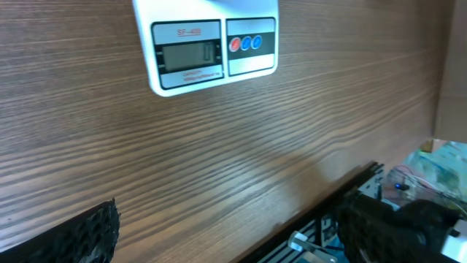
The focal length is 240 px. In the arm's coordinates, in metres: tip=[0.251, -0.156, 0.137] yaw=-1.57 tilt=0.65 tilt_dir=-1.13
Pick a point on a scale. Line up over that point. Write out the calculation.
Scale: pixel (209, 39)
Where the gripper would land: (140, 141)
Error right in the image ≈ 0.062 m
Error up in the image ≈ 0.093 m
Image right, in the arm's axes = (cos(yaw), sin(yaw)) = (cos(-1.57), sin(-1.57)) = (0.001, -1.000)
Image up, in the arm's axes = (-sin(yaw), cos(yaw)) = (1.000, 0.001)
Move = error right × image right + error up × image up = 0.062 × (0.001, -1.000) + 0.093 × (1.000, 0.001) = (0.093, -0.062) m
Goal = tip + move = (0.251, -0.156) + (0.093, -0.062) = (0.344, -0.218) m
Length of the move = √(0.093² + (-0.062)²) = 0.112 m
Lined up to begin with (within 0.02 m)? 0.112 ≥ 0.02, so no
